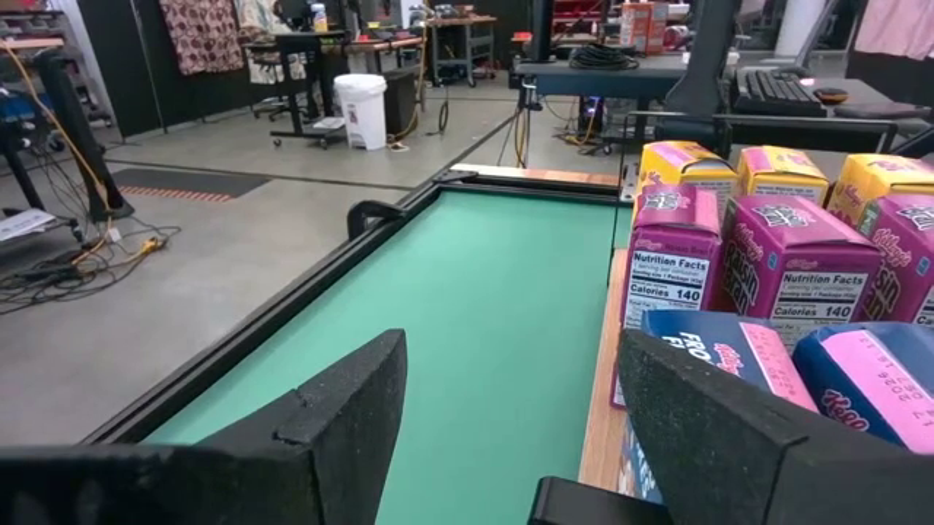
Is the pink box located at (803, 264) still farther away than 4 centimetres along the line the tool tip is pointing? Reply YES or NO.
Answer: YES
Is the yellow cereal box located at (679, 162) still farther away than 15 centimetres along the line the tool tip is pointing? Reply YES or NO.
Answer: YES
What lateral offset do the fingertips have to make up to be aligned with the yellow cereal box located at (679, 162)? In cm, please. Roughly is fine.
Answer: 12 to the right
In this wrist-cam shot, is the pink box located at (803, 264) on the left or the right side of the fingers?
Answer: right
